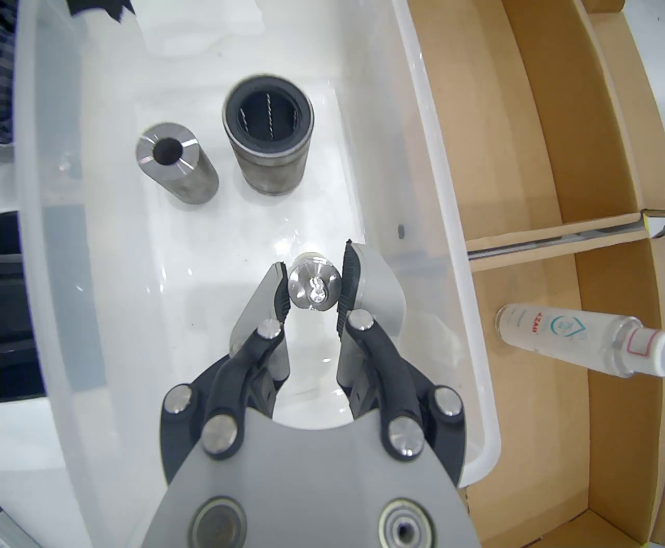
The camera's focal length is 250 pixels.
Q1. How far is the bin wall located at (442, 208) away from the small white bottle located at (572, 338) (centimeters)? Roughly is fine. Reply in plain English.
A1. From the bin wall located at (442, 208) to the small white bottle located at (572, 338) it is 15 cm.

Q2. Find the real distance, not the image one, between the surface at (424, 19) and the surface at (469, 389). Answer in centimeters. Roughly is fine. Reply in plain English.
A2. The Euclidean distance from the surface at (424, 19) to the surface at (469, 389) measures 33 cm.

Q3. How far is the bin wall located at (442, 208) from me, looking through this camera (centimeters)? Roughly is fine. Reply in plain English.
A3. Measured from the camera, the bin wall located at (442, 208) is 12 cm away.

